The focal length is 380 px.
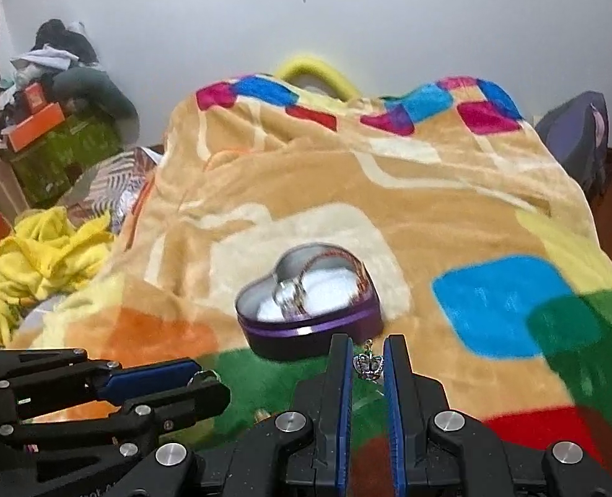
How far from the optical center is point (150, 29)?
4.733ft

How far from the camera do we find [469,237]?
1.018 feet

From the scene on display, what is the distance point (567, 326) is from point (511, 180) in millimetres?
368

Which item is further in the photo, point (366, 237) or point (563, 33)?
point (563, 33)

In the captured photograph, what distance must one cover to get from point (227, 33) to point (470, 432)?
168.5cm

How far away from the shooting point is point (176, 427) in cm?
14.4

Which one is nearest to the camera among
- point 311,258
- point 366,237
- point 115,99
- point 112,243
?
point 311,258

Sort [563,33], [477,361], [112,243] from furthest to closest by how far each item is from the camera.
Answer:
1. [563,33]
2. [112,243]
3. [477,361]

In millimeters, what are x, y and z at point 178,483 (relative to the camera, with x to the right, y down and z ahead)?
(-26, 45, 62)

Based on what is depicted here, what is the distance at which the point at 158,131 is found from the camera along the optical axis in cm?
178.0

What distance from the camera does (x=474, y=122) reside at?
66.4cm

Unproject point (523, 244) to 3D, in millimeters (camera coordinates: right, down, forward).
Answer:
(182, -4, 286)

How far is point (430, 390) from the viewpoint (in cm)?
9.3

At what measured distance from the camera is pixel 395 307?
275 millimetres

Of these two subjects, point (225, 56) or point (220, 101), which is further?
point (225, 56)

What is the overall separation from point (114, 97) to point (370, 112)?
138.7 cm

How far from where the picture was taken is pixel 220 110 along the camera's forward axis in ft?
2.346

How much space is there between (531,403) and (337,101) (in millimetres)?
830

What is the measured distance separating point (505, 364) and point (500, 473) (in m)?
0.170

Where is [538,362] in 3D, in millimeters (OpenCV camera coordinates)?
(141, 71, 197)

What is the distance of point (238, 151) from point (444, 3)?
109.0cm

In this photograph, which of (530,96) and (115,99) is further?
(115,99)

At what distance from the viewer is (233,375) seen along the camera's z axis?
0.259m
